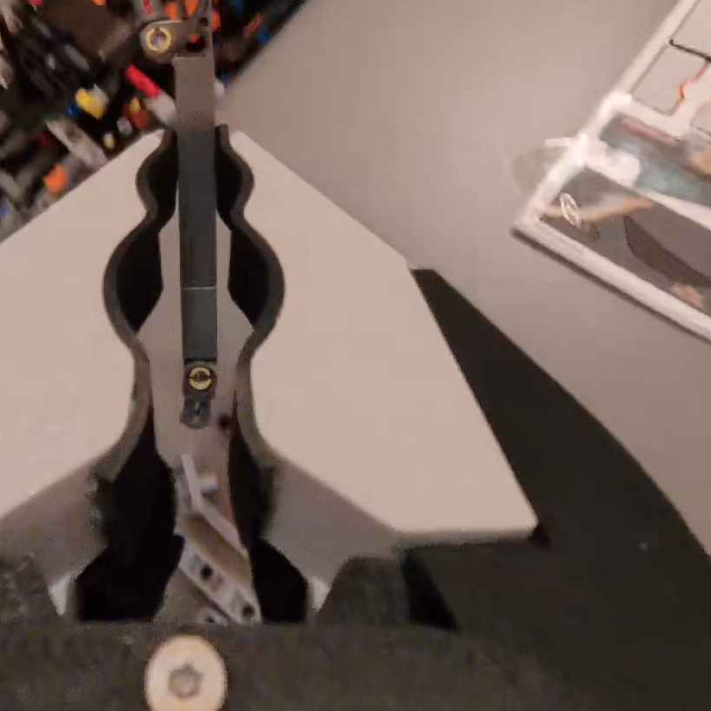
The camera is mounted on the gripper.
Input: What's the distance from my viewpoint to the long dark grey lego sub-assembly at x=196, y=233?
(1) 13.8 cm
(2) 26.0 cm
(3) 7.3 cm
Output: 1
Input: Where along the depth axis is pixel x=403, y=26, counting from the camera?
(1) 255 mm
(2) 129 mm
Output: 1
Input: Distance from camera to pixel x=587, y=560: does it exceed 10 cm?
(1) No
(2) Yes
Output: 1
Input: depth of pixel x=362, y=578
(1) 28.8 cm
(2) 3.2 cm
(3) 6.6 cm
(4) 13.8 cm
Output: 3
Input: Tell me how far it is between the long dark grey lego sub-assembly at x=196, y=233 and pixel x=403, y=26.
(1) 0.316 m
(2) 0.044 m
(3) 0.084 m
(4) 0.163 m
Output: 4
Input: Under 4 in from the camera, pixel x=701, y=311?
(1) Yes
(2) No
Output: 2
